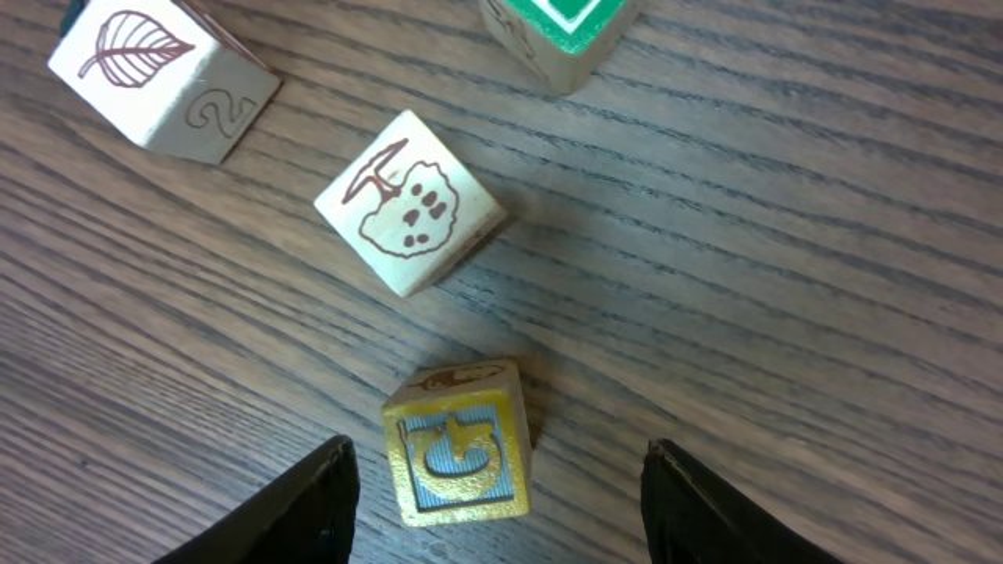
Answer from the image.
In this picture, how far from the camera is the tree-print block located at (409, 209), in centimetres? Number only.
11.0
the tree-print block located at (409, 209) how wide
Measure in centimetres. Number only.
3.0
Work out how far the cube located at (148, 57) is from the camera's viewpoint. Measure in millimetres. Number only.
112
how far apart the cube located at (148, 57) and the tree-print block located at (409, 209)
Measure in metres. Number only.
0.068
